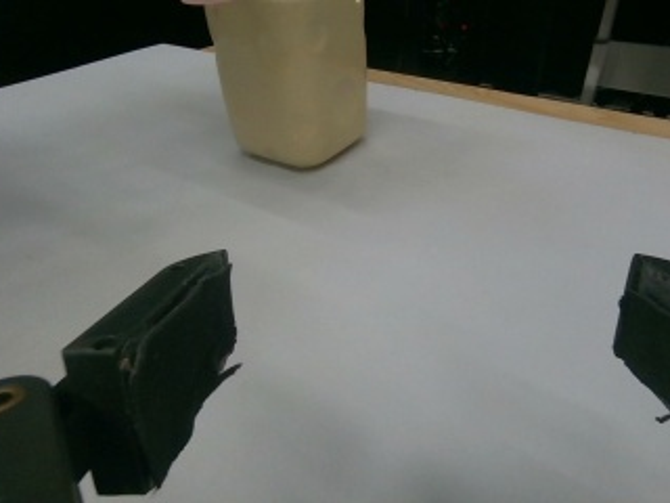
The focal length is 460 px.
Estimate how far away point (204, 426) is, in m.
0.17
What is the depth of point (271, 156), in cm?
32.2
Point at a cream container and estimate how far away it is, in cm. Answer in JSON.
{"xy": [292, 80], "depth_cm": 27.7}
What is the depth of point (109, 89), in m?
0.48
